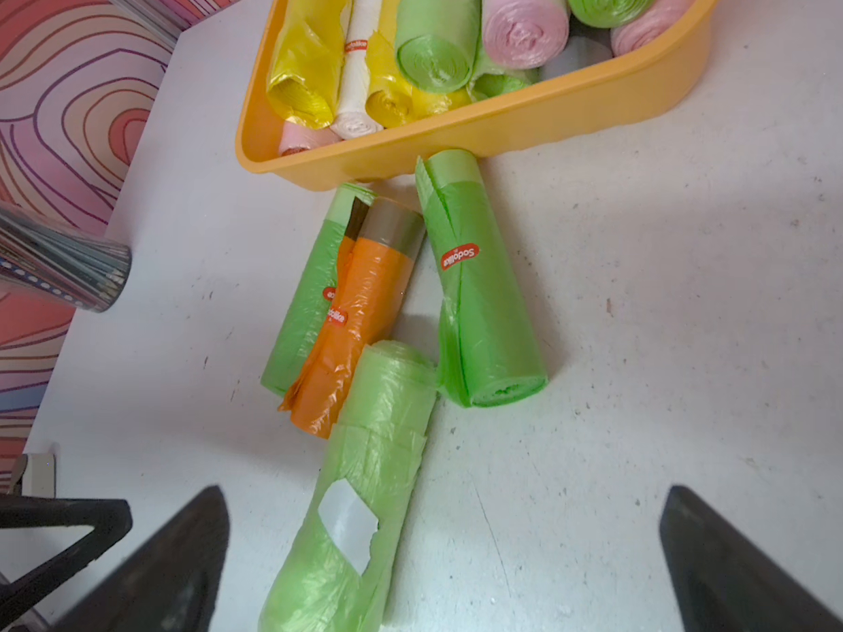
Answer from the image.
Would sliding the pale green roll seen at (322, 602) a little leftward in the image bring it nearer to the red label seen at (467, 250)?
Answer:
no
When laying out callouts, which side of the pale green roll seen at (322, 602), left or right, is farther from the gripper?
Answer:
left
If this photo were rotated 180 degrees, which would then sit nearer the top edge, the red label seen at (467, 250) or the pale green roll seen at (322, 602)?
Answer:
the pale green roll
